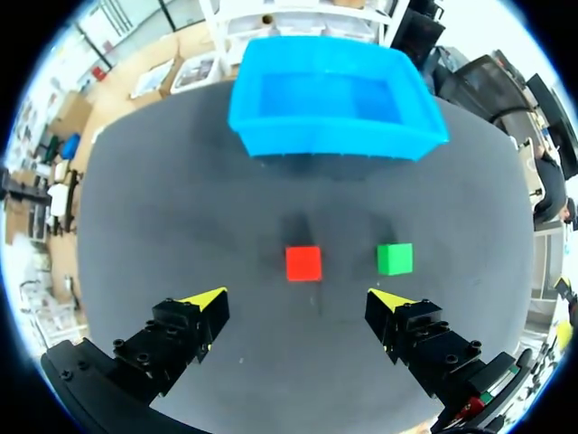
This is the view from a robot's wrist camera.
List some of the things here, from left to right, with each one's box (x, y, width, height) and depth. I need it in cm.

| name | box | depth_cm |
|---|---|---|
| cardboard box | [223, 65, 17, 15] | 102.3 |
| blue plastic bin | [228, 36, 221, 124] | 22.3 |
| red cube | [285, 246, 37, 36] | 16.8 |
| green cube | [377, 243, 36, 33] | 17.1 |

